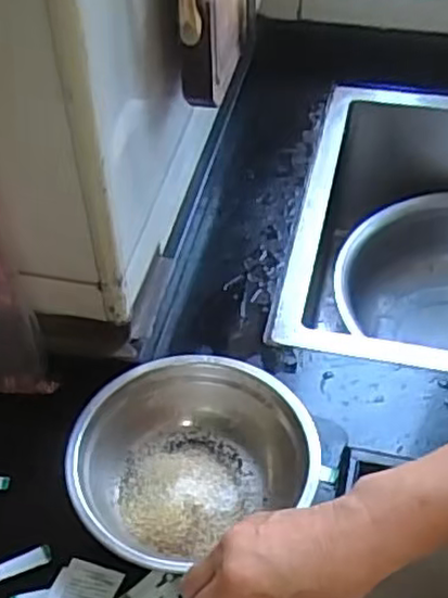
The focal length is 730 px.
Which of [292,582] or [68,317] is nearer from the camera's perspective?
[292,582]

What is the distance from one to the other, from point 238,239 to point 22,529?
381mm

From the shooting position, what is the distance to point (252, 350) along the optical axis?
66.8 cm

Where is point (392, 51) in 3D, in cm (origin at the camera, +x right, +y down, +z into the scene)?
(21.0, -30.5, 101.2)

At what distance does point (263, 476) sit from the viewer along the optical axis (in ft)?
1.882

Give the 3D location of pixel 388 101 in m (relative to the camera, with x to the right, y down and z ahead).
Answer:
(0.196, -0.230, 0.950)

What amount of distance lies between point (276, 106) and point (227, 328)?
1.130 ft

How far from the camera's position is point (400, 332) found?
97.1cm

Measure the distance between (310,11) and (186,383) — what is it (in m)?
0.595

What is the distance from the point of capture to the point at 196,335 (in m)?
0.677

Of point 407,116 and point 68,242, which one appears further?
point 407,116

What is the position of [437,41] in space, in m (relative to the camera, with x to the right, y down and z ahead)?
(0.261, -0.308, 0.989)

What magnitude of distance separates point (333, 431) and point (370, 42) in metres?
0.600

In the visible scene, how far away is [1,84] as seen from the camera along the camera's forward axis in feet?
1.861

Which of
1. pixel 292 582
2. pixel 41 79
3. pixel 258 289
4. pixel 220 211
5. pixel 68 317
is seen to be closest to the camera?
pixel 292 582

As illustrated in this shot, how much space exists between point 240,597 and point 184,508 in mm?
148

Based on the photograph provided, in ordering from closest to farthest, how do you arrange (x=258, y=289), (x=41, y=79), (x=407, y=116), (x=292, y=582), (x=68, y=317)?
(x=292, y=582) → (x=41, y=79) → (x=68, y=317) → (x=258, y=289) → (x=407, y=116)

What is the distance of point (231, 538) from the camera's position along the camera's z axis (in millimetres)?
401

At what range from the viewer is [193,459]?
57.6 cm

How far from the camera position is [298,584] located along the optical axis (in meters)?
0.385

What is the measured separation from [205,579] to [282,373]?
0.876 feet

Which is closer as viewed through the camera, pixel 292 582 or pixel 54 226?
pixel 292 582

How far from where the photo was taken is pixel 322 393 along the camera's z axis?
2.071 feet
